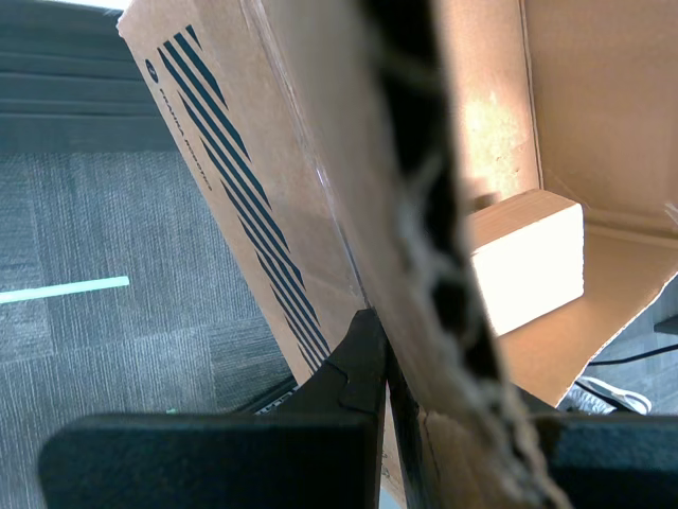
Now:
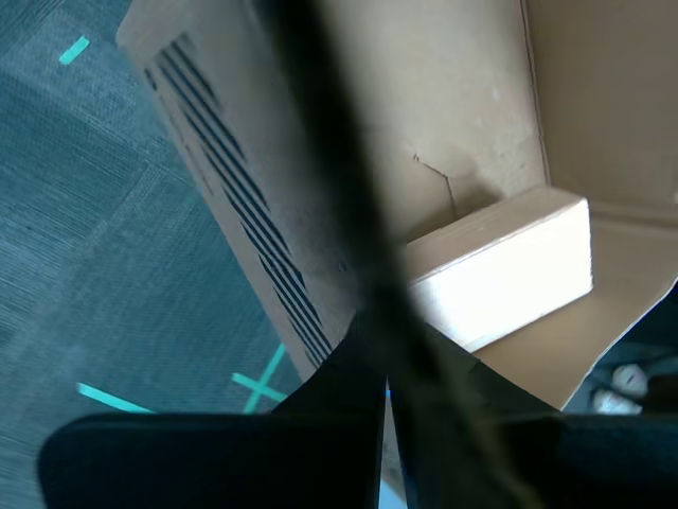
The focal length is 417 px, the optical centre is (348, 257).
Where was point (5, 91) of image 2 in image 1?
out of view
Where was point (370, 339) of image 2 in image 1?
on the gripper
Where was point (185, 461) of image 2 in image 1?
on the gripper
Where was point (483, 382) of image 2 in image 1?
on the gripper
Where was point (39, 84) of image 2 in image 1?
out of view
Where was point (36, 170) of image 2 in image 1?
out of view
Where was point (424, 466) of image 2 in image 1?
on the gripper
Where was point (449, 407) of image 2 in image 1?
on the gripper
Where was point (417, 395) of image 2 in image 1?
on the gripper
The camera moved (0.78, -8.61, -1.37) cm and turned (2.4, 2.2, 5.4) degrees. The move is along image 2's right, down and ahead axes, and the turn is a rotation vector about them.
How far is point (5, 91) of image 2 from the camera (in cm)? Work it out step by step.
In image 1: out of view, so can't triangulate
Depth by eye ≈ 25.3 cm
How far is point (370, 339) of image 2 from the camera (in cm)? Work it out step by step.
In image 1: it moves with the camera, so can't triangulate
Depth by eye ≈ 8.3 cm
